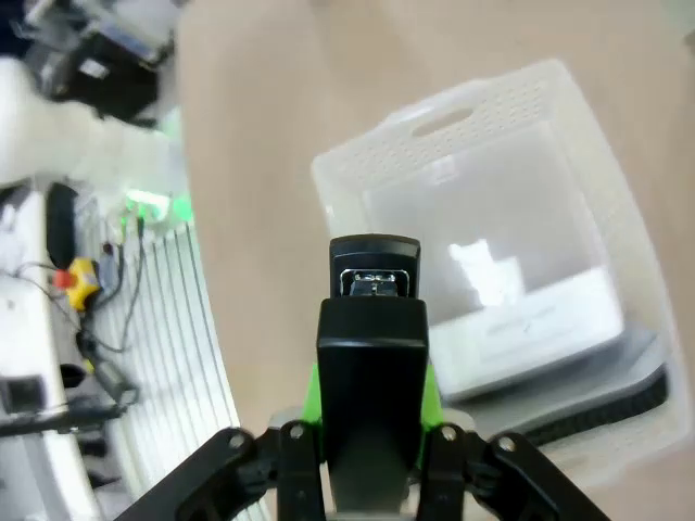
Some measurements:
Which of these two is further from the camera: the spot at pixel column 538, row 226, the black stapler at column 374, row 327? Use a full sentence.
Ranking the spot at pixel column 538, row 226 and the black stapler at column 374, row 327 by depth, the farther comes out as the spot at pixel column 538, row 226.
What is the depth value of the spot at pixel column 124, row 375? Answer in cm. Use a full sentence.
The distance between the lens and the spot at pixel column 124, row 375 is 67.1 centimetres.
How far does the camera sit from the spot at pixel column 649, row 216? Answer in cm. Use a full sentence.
The estimated depth of the spot at pixel column 649, row 216 from the camera is 26.5 centimetres.
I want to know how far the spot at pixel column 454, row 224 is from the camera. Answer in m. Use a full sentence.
The z-distance from the camera to the spot at pixel column 454, row 224 is 0.332 metres.
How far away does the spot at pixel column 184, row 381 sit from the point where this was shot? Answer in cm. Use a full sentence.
The range from the camera to the spot at pixel column 184, row 381 is 60.8 centimetres.
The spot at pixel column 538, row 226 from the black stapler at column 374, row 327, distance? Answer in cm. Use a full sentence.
A straight line from the spot at pixel column 538, row 226 to the black stapler at column 374, row 327 would be 26.1 centimetres long.
